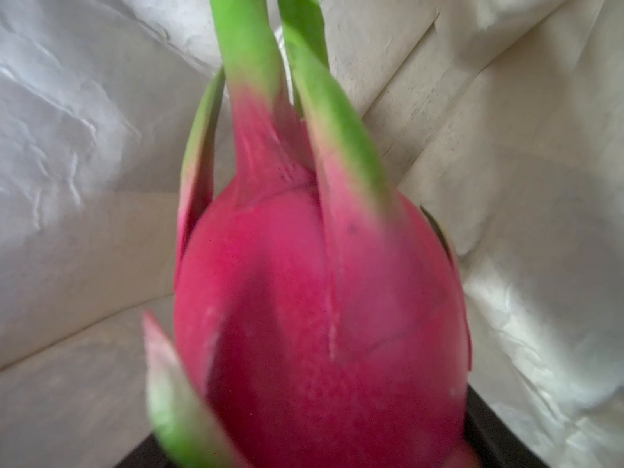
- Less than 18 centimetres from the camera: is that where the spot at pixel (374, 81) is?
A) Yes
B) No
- B)
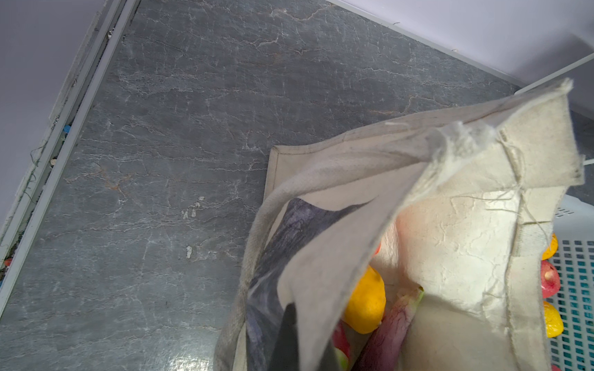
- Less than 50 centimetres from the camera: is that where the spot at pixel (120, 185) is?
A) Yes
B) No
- A)
